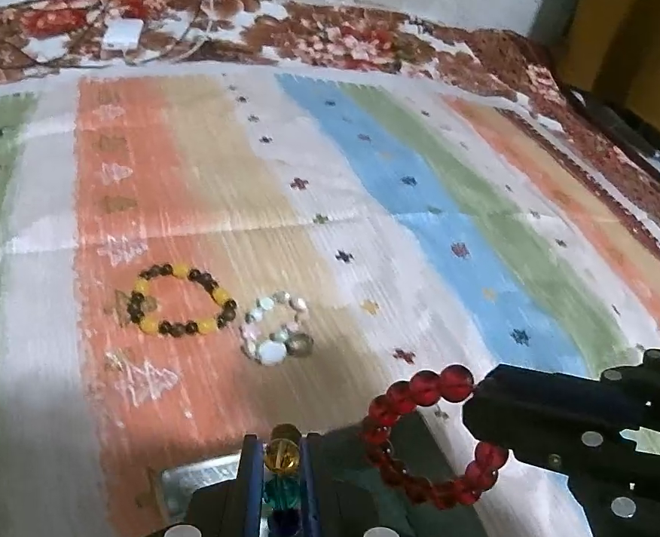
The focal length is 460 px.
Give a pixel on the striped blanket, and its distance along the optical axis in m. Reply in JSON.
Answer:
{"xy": [197, 179], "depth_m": 0.475}

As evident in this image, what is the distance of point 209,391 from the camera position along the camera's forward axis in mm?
290

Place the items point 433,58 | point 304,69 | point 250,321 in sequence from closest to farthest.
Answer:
point 250,321, point 304,69, point 433,58

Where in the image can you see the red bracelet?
[426,437]

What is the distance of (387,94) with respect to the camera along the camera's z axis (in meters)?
0.81

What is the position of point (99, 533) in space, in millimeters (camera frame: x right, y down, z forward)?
(-124, 142, 199)

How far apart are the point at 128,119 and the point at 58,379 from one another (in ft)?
1.30

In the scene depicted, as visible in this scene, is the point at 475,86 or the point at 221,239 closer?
the point at 221,239

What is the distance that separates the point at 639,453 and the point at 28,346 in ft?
1.14

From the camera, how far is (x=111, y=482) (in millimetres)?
223

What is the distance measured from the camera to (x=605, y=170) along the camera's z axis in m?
0.91

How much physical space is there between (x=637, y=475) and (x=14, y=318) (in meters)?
0.37

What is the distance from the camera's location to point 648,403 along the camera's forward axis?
130 mm

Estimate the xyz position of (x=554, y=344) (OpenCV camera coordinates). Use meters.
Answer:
(0.223, 0.067, 0.416)

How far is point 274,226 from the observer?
0.44m

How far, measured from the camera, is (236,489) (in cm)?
8.7

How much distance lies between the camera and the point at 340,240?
44.6 centimetres

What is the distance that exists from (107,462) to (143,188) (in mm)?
294

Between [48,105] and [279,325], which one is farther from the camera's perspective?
[48,105]
